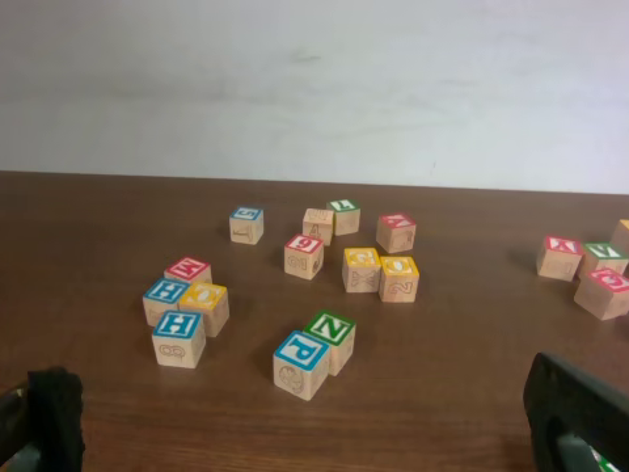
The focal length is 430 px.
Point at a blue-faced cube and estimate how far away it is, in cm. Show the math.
Location: (180, 328)
Endpoints: (178, 311), (178, 366)
Size in pixels = 366 - 311 = 55 px
Real size ≈ 4.0 cm
Depth = focal length · real size / size in pixels = 430 · 4.0 / 55 = 31.3 cm
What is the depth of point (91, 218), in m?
0.528
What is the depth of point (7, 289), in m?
0.403
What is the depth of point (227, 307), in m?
0.361
